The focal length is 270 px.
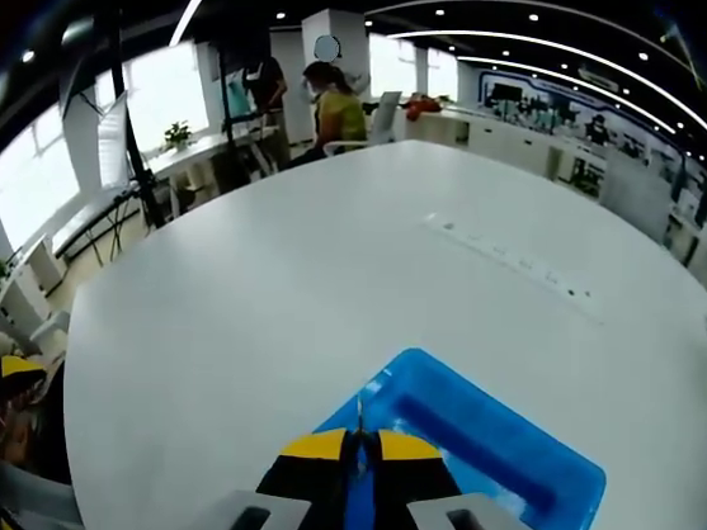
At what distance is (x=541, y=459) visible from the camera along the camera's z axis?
9.9cm

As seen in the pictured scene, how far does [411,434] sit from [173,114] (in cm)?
446.1

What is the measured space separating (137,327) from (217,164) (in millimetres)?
2477

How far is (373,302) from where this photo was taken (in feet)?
0.87

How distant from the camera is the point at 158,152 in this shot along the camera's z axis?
115.17 inches

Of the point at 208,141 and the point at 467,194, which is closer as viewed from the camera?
the point at 467,194

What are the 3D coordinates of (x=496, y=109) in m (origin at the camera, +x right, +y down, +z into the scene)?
(2.708, -3.133, 4.045)

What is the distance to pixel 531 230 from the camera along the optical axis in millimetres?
383

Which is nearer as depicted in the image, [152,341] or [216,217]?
[152,341]

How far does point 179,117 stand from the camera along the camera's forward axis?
2912 mm

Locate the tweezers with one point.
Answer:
(358, 422)

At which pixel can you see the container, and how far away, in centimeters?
[495,449], 12.4 centimeters

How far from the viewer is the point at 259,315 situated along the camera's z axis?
26.1 centimetres

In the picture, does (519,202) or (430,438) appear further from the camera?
(519,202)

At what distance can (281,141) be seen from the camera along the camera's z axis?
2215 millimetres

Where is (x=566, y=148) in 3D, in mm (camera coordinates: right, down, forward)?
(1847, -1114, 1653)

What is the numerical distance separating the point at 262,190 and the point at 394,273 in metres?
0.40

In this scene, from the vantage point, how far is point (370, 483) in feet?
0.41

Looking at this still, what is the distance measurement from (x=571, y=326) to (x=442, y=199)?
31.8 centimetres
